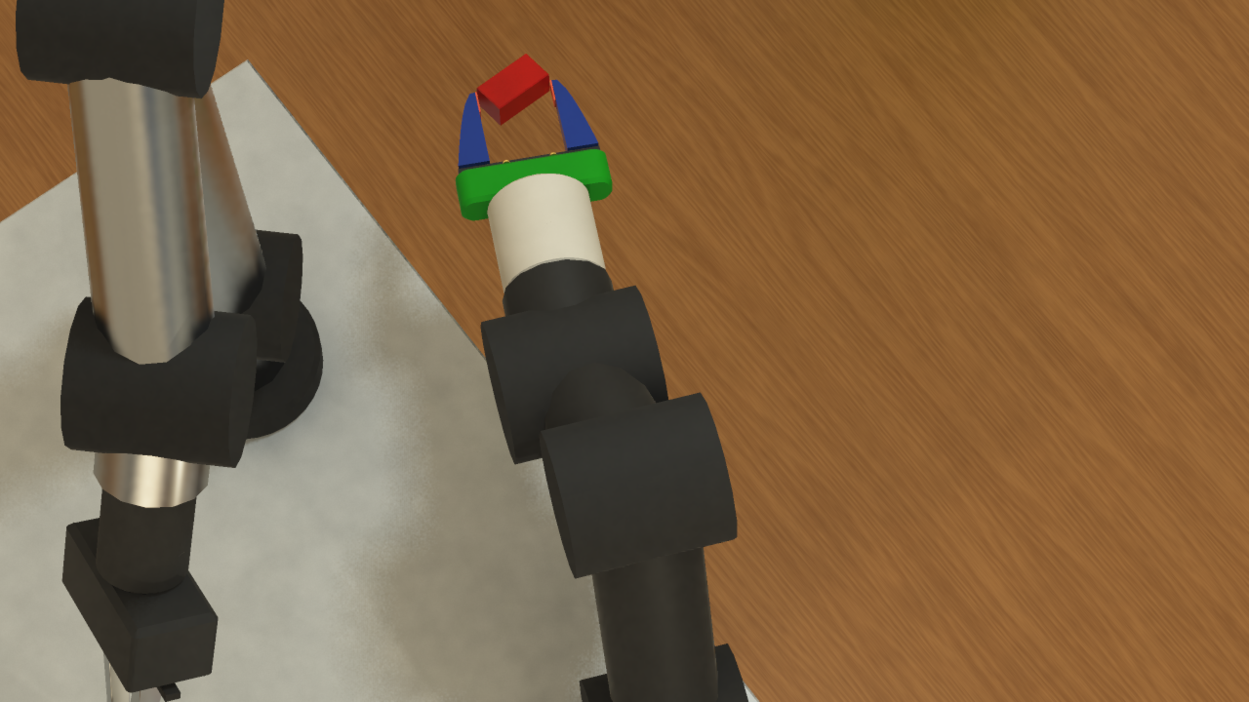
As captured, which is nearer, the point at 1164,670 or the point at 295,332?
the point at 295,332

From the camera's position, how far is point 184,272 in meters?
1.888

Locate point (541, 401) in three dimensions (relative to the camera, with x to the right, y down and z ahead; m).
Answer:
(-0.056, 0.034, 2.128)

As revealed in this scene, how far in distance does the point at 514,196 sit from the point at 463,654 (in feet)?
1.261

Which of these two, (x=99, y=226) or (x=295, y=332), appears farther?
(x=295, y=332)

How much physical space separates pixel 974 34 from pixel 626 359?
1483mm

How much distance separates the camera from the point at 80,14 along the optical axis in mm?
1799

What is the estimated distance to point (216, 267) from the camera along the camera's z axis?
2181 millimetres

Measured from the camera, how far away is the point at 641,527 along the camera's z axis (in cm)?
205.4

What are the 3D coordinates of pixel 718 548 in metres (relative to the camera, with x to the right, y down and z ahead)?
(0.098, 0.206, 3.302)

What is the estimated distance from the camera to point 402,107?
136.95 inches

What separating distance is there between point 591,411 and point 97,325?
0.355 m

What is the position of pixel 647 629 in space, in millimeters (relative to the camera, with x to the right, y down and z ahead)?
(15, 188, 2143)

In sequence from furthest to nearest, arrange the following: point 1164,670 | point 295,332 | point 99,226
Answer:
point 1164,670 → point 295,332 → point 99,226

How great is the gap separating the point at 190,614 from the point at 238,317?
8.00 inches

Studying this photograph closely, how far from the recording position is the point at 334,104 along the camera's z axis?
3.479 metres

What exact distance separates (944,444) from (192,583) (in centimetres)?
145.4

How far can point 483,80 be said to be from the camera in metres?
3.492

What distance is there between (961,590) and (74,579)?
141.9 cm

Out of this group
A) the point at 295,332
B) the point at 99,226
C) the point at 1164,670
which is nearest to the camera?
the point at 99,226

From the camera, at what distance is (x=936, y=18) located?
3527 millimetres

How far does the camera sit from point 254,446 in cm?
245.5

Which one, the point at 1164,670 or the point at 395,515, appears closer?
the point at 395,515
